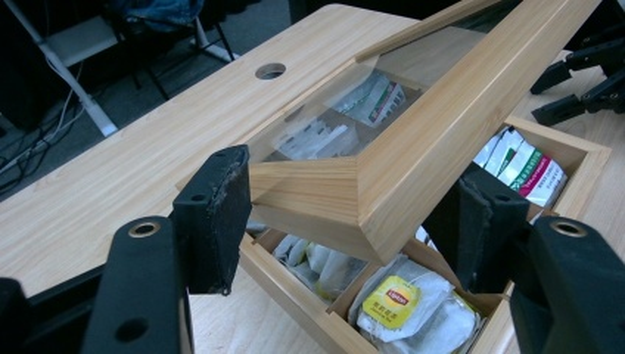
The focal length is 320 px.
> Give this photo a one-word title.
Unboxing
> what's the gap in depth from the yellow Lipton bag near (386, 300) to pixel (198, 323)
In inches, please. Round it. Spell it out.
three inches
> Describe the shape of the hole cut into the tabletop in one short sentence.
The hole in the tabletop is round.
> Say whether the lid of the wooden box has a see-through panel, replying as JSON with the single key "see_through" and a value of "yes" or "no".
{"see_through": "yes"}
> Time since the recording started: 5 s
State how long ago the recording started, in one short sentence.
The recording started 5 seconds ago.
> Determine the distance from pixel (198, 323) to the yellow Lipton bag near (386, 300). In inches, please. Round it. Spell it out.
six inches
